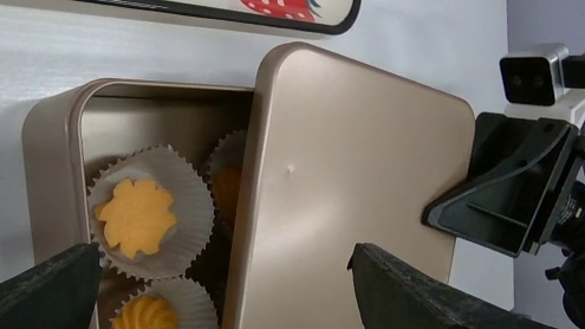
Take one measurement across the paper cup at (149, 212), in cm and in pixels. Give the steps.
Actual size ≈ 6.6 cm
Edge pixels: (130, 156), (172, 276)
Size in pixels = √((172 − 130)² + (276 − 156)²) = 127 px
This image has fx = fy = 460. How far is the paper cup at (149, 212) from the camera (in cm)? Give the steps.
Depth = focal length × actual size / size in pixels = 460 × 6.6 / 127 = 23.9 cm
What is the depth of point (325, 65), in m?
0.24
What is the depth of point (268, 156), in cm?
23.1
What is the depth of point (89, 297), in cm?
13.8
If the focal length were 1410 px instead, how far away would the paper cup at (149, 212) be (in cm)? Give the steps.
Depth = focal length × actual size / size in pixels = 1410 × 6.6 / 127 = 73.3 cm
